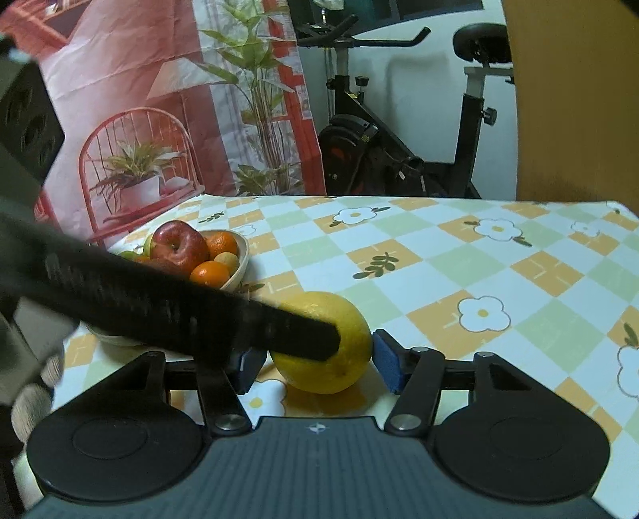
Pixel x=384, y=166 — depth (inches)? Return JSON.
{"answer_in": 43.3}
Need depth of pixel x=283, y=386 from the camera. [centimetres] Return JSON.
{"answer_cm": 17.1}
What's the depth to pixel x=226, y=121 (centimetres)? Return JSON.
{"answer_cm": 93.0}
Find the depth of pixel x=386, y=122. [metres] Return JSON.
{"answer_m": 1.288}
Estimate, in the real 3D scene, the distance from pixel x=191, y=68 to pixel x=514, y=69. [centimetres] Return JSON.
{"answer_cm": 93.1}
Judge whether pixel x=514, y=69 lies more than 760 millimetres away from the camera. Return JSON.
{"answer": false}
